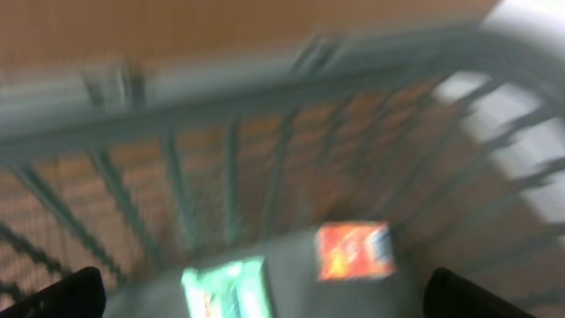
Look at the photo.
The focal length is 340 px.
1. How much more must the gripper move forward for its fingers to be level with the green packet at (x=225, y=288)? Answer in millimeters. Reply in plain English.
Along the tool axis, the green packet at (x=225, y=288) sits beyond the tool tip by 174 millimeters.
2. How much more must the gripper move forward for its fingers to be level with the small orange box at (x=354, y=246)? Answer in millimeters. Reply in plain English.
Along the tool axis, the small orange box at (x=354, y=246) sits beyond the tool tip by 222 millimeters.
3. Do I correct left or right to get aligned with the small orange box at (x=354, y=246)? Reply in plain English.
Measured against the claw, the small orange box at (x=354, y=246) lies right.
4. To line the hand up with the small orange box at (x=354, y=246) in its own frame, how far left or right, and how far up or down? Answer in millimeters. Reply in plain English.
The alignment correction needed for the small orange box at (x=354, y=246) in gripper coordinates is 102 millimeters to the right and 165 millimeters down.
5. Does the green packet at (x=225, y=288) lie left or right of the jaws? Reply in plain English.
Aligning the TCP with the green packet at (x=225, y=288) requires a shift to the left.
